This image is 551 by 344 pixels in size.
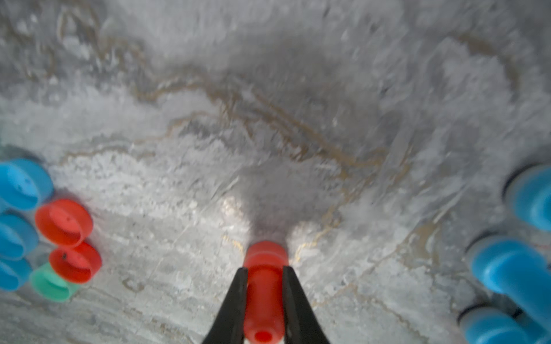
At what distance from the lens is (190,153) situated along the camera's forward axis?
0.085 metres

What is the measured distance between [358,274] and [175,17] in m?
0.137

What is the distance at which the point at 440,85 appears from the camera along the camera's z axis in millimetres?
74

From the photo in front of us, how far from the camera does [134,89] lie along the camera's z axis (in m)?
0.075

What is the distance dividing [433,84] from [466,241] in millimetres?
75

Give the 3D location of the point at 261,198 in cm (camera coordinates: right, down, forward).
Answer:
(-0.7, 1.2, 9.2)

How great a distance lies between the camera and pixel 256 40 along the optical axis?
69mm

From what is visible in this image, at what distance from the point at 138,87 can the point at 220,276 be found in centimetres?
9.7

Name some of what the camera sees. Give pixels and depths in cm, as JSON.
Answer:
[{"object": "red stamp", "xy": [264, 298], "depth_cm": 8.0}]

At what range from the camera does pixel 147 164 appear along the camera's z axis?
87mm

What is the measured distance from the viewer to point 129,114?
78mm

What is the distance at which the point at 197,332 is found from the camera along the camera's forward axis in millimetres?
130

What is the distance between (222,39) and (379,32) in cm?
5.5

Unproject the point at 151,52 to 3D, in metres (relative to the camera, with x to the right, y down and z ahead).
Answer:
(-0.047, -0.042, 0.070)

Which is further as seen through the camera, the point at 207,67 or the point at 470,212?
the point at 470,212

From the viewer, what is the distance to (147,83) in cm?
7.4

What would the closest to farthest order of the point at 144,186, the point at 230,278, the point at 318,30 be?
the point at 318,30, the point at 144,186, the point at 230,278

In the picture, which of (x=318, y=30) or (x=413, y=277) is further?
(x=413, y=277)
